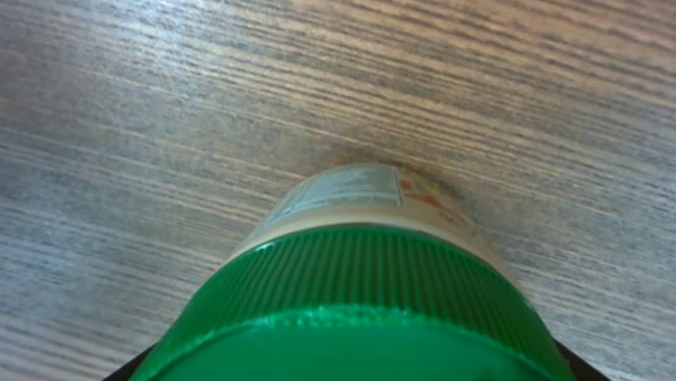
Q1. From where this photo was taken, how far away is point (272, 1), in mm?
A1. 117

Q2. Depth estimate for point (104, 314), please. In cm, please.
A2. 15.0

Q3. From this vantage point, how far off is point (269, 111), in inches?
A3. 4.9

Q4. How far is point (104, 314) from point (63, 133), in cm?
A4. 6.3

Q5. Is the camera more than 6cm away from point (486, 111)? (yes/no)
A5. yes

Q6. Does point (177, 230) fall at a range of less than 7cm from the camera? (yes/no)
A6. no

